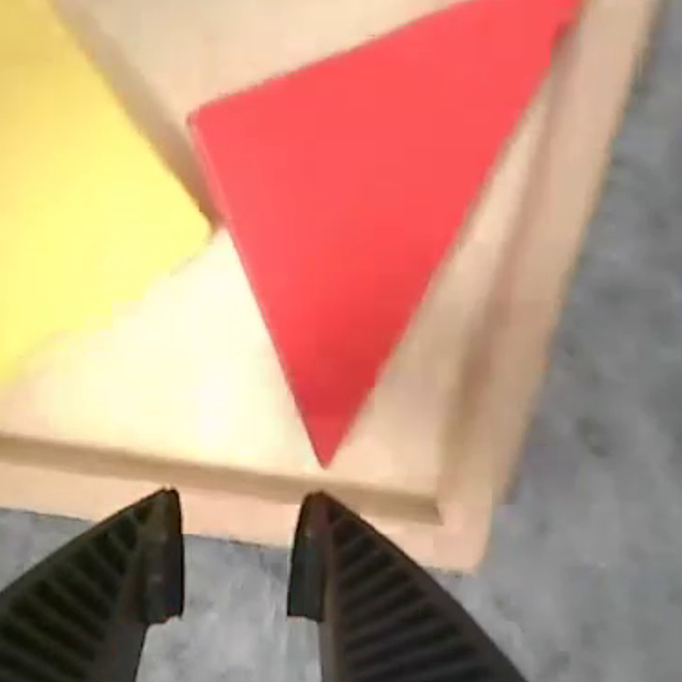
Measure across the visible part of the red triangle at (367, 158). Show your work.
Actual size ≈ 4.4 cm
Edge pixels: (244, 89), (467, 215)
Size in pixels = √((467 − 244)² + (215 − 89)²) = 256 px
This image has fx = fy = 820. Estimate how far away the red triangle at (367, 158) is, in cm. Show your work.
Depth = focal length × actual size ÷ size in pixels = 820 × 4.4 ÷ 256 = 14.1 cm
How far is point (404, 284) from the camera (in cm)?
14.8
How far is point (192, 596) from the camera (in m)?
0.175
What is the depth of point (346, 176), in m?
0.140
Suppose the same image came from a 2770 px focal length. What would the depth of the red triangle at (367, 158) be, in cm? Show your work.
Depth = focal length × actual size ÷ size in pixels = 2770 × 4.4 ÷ 256 = 47.6 cm
